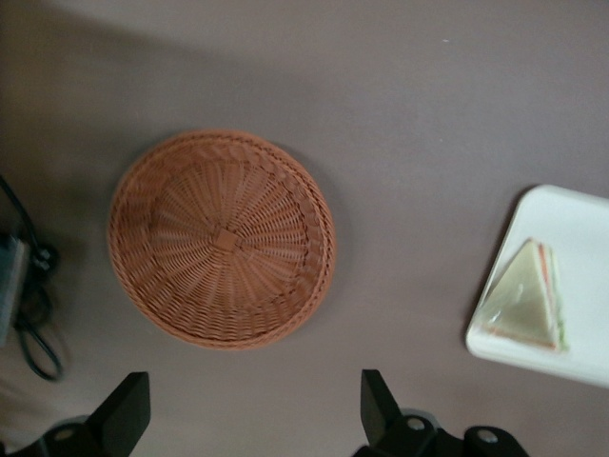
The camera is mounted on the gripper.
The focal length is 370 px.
Q1. Point to any tray, then give the depth in cm.
A1. <572, 215>, 51 centimetres

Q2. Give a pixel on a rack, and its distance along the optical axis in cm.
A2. No rack in view.

